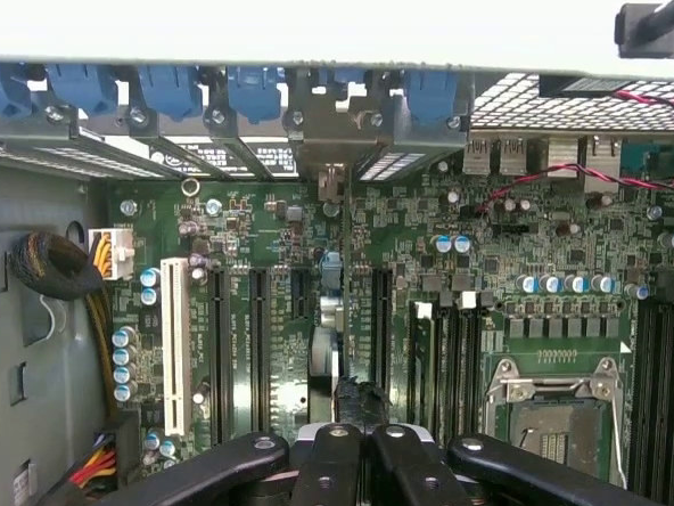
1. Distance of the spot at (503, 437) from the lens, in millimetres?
236 millimetres.
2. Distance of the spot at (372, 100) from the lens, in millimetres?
115 millimetres.
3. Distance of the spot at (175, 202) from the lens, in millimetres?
222 millimetres.
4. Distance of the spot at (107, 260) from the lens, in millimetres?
197 millimetres.
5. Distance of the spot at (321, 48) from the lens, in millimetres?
75 millimetres.
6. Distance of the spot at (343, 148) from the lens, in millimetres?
124 millimetres.
